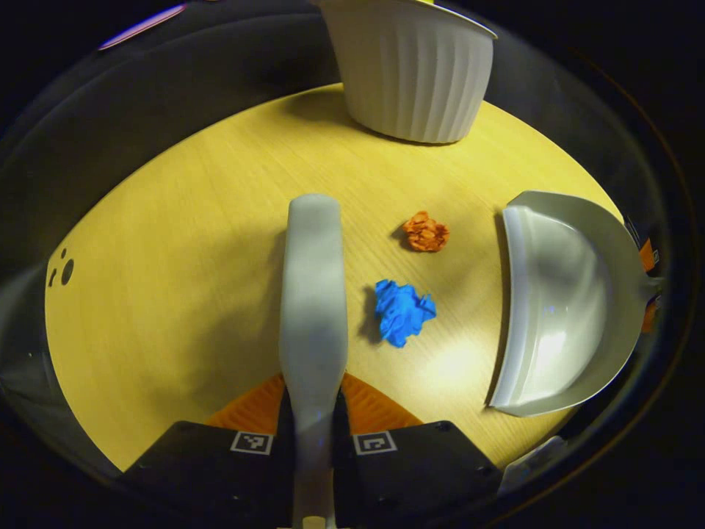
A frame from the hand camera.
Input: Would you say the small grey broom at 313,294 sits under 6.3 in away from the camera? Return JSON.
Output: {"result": true}
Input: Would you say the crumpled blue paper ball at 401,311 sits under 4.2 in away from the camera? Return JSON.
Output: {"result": false}
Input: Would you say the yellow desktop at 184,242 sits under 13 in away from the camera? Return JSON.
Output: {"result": true}
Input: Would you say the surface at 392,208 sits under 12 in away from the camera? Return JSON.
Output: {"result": true}
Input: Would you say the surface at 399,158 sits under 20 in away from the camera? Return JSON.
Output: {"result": true}
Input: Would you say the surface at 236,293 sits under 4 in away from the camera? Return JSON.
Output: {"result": false}
